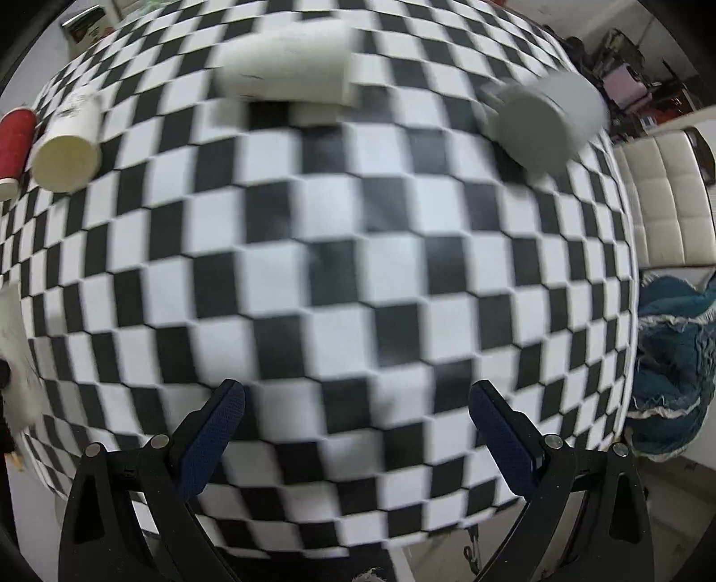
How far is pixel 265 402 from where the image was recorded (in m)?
0.196

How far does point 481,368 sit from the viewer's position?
217 millimetres

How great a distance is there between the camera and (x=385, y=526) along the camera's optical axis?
215 millimetres

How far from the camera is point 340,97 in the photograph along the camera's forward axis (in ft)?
0.575

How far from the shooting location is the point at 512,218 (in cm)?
21.7

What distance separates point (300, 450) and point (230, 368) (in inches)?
3.46

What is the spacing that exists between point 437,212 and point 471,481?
26.5 centimetres

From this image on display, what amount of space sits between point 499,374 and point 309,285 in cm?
18.2

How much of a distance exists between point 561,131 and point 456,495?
359mm

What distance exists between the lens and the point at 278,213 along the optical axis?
19.3cm

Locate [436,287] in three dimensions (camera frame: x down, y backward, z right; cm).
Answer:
(-1.1, -20.9, 6.4)

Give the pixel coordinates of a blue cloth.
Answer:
(671,358)

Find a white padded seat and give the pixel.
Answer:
(662, 201)

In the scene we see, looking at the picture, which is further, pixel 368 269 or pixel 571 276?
pixel 571 276

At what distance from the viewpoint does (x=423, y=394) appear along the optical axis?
0.211 meters

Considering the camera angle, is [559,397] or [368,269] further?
[559,397]

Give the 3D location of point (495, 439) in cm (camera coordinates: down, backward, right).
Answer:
(5.0, -8.1, 5.1)

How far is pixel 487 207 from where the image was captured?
0.213 metres

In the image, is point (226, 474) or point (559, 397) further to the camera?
point (559, 397)
